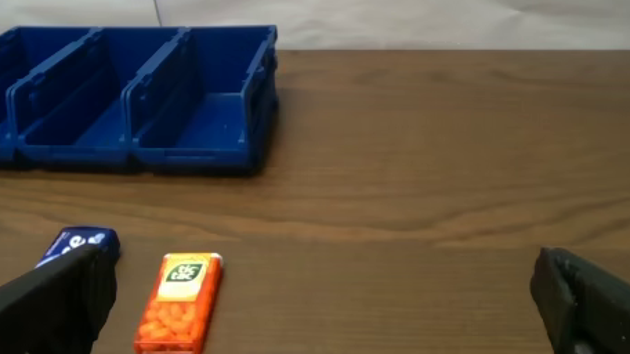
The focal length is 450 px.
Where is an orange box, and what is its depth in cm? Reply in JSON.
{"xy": [172, 332], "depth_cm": 24.7}
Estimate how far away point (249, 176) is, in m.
0.388
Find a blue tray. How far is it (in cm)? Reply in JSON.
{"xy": [184, 91], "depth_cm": 45.0}
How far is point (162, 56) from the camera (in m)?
0.408
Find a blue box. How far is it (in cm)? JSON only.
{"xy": [89, 231], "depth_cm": 30.3}
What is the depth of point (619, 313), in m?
0.072
